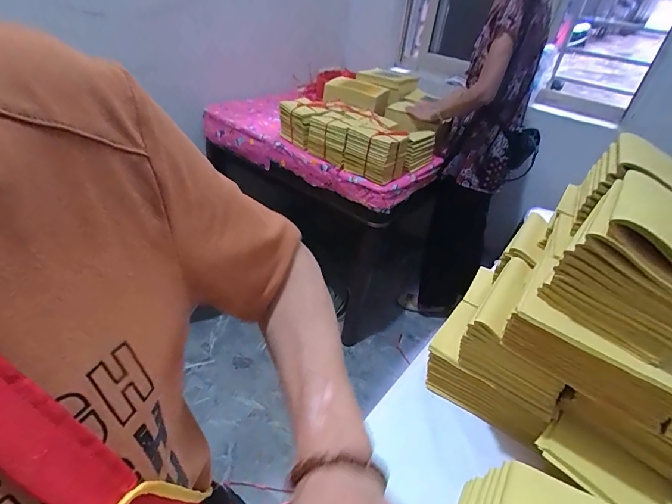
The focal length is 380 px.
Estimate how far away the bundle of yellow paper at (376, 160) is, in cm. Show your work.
Opposite edges: (344, 152), (403, 160)
Real size: about 20.2 cm
Size in the image = sqrt((403 - 344)^2 + (160 - 152)^2) = 60 px
Depth = focal length * real size / size in the image = 380 * 20.2 / 60 = 127.9 cm
